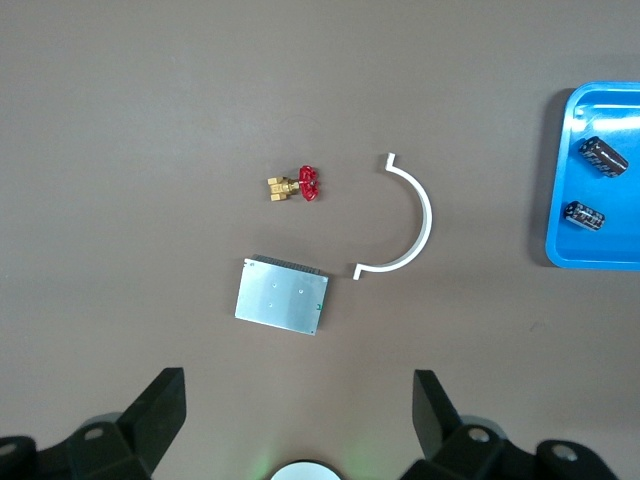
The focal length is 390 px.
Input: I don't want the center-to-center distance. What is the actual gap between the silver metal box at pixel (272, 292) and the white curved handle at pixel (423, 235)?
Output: 3.9 centimeters
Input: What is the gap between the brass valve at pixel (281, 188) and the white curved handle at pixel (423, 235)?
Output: 12.1 centimeters
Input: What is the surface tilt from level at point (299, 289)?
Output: 1 deg
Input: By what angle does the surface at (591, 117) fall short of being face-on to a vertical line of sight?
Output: 1 deg
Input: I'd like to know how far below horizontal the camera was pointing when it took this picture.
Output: 79 deg
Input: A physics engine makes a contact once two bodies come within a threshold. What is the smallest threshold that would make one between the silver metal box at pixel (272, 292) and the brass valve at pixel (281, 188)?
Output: 8.7 centimeters
